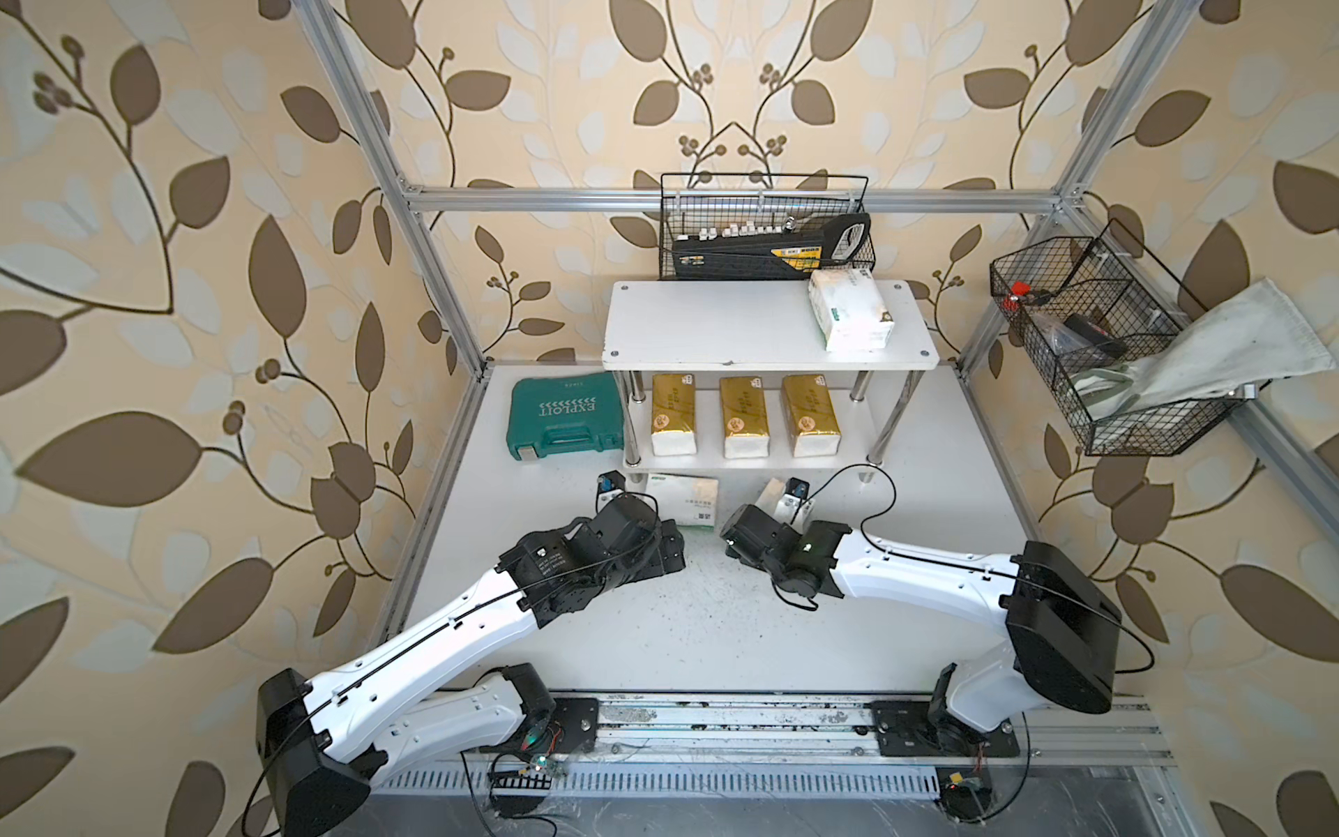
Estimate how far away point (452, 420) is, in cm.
119.2
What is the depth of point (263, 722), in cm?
41.1
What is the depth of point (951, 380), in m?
1.21
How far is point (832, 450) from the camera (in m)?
0.97
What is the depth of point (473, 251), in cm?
103.5
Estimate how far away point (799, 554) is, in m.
0.61
